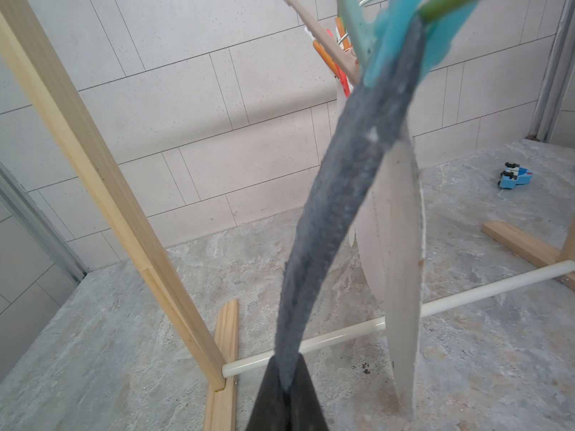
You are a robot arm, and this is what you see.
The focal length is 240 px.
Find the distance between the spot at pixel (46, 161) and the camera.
Roughly 19.3 in
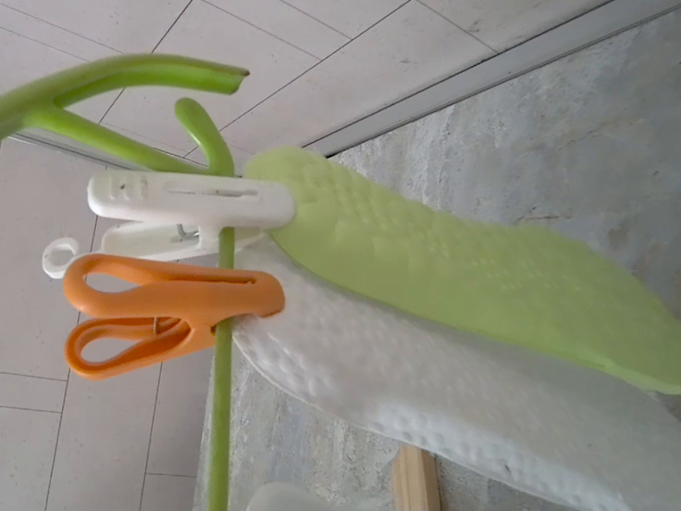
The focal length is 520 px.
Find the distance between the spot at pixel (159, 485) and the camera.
Roughly 25.8 in
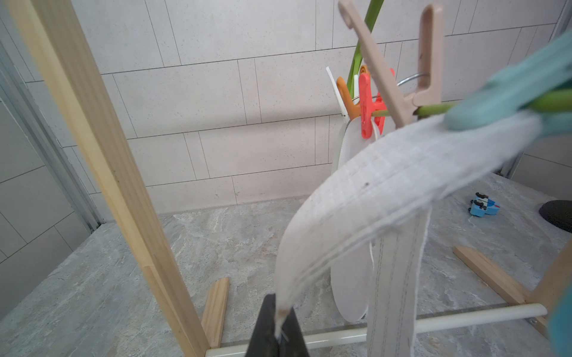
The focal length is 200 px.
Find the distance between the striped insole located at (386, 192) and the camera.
Roughly 2.3 in
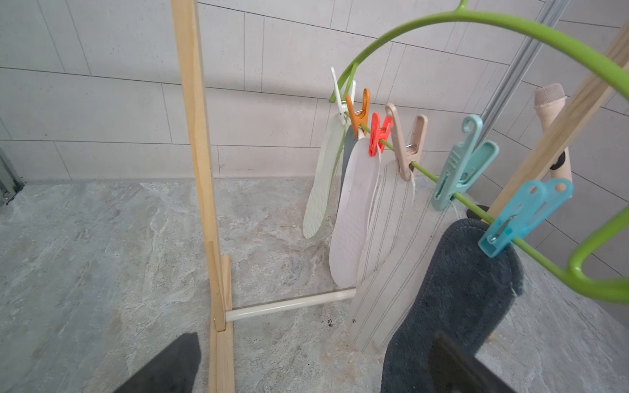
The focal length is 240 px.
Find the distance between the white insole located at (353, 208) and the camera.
Roughly 13.3 in
